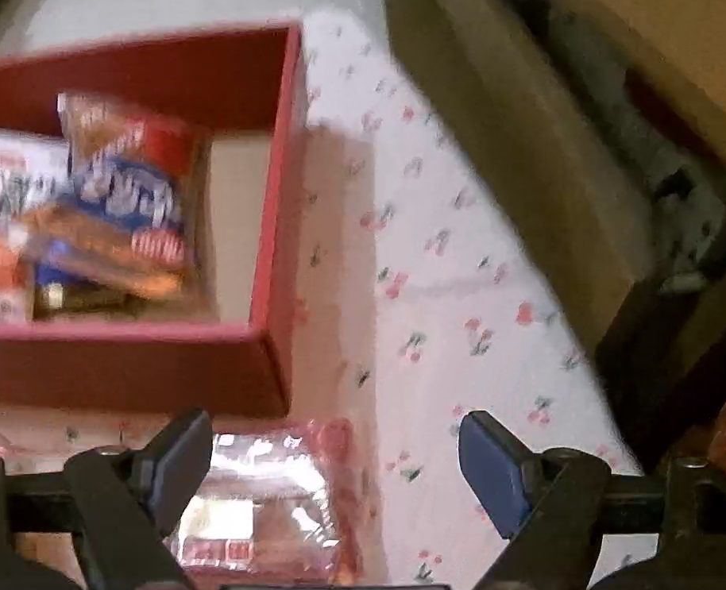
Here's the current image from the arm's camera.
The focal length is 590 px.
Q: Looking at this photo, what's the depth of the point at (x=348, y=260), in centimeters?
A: I'd estimate 29 centimeters.
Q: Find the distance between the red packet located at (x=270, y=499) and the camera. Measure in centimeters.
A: I'd say 19 centimeters.
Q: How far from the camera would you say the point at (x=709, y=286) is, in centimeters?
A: Close to 25 centimeters.
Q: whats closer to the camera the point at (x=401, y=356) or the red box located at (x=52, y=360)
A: Going with the red box located at (x=52, y=360).
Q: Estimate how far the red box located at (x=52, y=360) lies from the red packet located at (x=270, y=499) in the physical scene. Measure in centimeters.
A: About 9 centimeters.
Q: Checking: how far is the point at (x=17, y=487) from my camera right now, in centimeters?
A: The camera is 8 centimeters from the point at (x=17, y=487).
